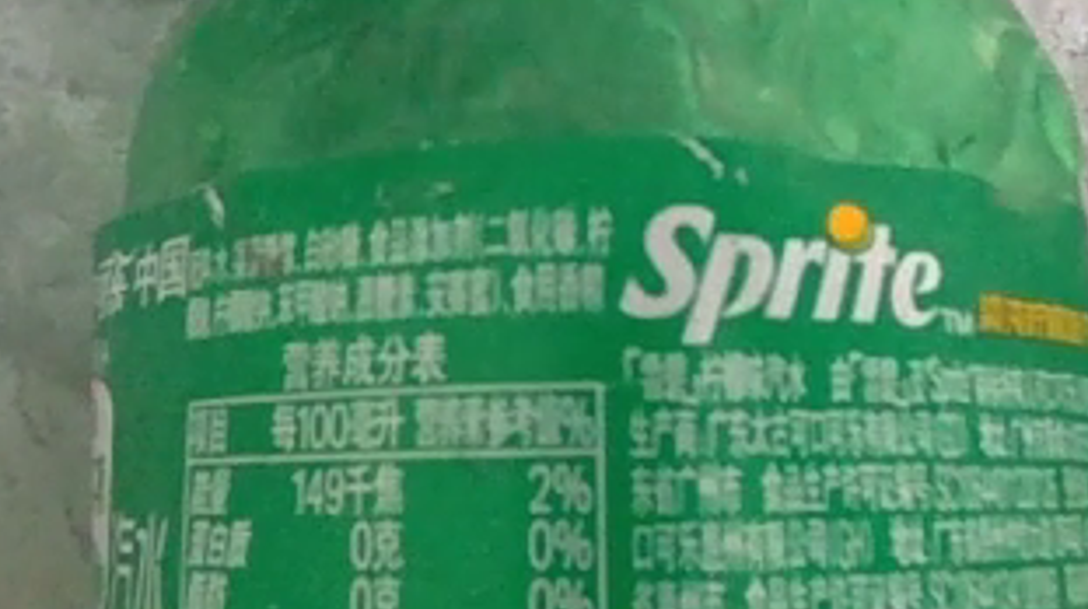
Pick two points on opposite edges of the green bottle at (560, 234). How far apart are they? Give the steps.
Real span ≈ 5.6 cm
Edge pixels: (106, 234), (1086, 234)
Span in the image = 1086 - 106 = 980 px
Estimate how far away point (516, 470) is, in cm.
6.4
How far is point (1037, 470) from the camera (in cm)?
7.2
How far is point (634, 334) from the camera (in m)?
0.064
